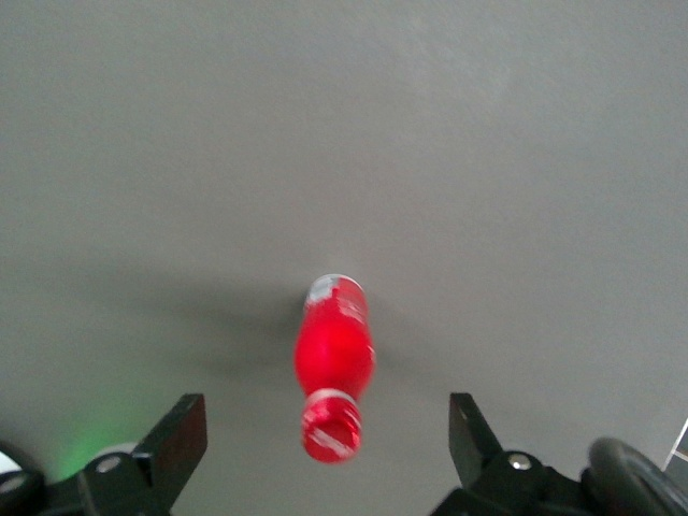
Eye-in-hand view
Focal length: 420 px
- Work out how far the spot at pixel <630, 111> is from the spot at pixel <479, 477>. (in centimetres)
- Looks like 37.3 cm.
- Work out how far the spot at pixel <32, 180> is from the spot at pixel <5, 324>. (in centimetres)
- Looks like 13.2 cm.
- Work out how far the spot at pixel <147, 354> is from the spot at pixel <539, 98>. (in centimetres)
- Looks like 40.7 cm.
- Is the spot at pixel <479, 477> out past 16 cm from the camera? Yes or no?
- no
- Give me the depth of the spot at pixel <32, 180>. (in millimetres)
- 337 mm.
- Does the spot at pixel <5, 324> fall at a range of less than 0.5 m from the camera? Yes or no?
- yes
